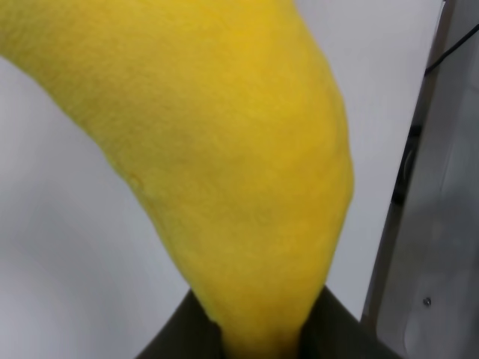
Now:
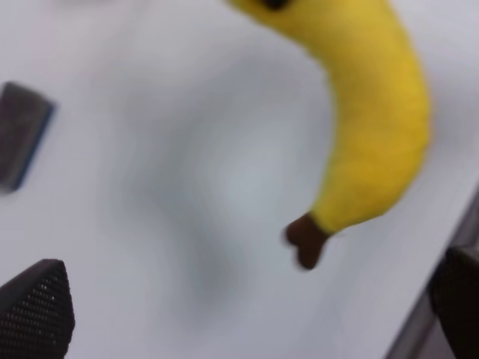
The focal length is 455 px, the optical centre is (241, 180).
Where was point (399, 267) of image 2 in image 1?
[365, 215]
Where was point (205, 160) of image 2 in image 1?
[68, 148]
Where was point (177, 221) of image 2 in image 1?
[59, 242]
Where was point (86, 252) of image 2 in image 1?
out of view
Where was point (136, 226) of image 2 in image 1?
[5, 266]
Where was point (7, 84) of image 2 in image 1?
out of view
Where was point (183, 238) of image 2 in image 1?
[76, 262]
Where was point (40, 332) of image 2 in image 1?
on the gripper
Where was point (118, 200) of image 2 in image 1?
out of view
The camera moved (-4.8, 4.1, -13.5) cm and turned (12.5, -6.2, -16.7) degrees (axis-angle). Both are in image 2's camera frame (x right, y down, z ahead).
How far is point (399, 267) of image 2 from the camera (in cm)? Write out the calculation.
Match in image 1: (365, 215)
Lens distortion: small
Without the rotation = (365, 215) rotated by (-12.5, 6.2, 16.7) degrees = (395, 366)
Disparity in y = 366 - 267 = 99 px
Pixels from centre = 366 - 180 = 186 px
Depth = (focal length * move down - pixels from centre * move ahead) / disparity = (455 * 4.1 - 186 * (-13.5)) / 99 = (1865.5 - (-2511)) / 99 = 4376.5 / 99 = 44.2 cm
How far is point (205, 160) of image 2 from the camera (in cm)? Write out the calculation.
Match in image 1: (68, 148)
Lens distortion: small
Without the rotation = (68, 148) rotated by (-12.5, 6.2, 16.7) degrees = (124, 206)
Disparity in x = 124 - 205 = -81 px
Pixels from centre = 124 - 241 = -117 px
Depth = (focal length * move right - pixels from centre * move ahead) / disparity = (455 * (-4.8) - (-117) * (-13.5)) / (-81) = (-2184 - 1579.5) / (-81) = -3763.5 / (-81) = 46.5 cm
